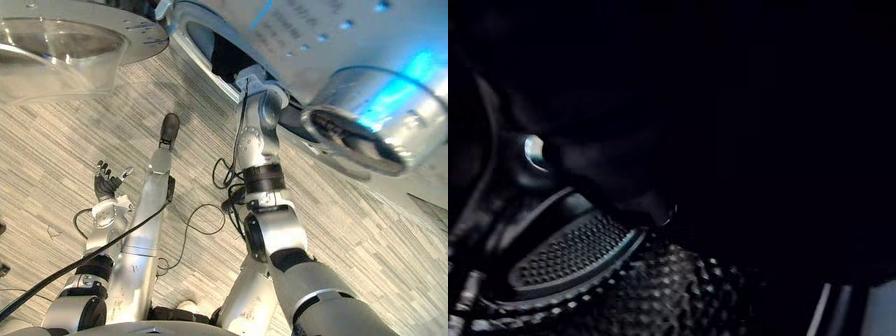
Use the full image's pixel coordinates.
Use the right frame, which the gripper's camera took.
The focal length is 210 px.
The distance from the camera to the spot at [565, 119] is 6 cm.
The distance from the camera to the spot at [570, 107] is 6 cm.
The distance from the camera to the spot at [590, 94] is 6 cm.
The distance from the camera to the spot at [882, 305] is 10 cm.
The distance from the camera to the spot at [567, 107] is 6 cm.
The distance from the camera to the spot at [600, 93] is 6 cm.
